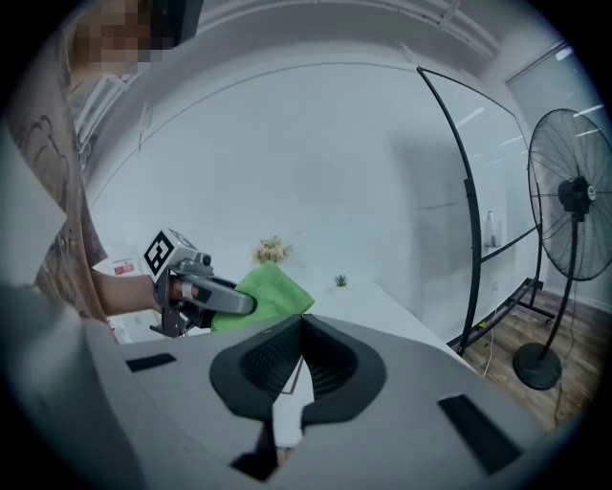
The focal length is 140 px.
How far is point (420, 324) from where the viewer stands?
308 millimetres

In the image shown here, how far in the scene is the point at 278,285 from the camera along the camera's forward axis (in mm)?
189

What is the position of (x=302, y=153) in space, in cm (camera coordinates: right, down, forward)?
(-1.6, -45.1, 66.5)

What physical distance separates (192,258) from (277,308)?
15.9 cm

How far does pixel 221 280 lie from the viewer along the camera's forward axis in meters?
0.227

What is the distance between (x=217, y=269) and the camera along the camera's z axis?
73.1 cm

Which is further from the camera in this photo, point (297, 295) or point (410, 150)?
point (410, 150)

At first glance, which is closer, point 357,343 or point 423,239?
point 357,343

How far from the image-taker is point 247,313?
6.88 inches

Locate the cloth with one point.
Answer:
(272, 291)

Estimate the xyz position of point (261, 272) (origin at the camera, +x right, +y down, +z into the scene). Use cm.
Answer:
(-6.2, 4.2, 19.5)

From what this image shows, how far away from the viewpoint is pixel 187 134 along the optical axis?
0.682 m

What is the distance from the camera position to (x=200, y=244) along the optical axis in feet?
2.382

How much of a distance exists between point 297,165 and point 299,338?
2.414ft

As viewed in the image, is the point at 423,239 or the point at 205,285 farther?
the point at 423,239

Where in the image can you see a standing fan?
[572,207]

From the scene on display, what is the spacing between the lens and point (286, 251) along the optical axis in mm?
696

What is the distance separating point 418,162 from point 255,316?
1.010m

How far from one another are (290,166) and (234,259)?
22.23 inches
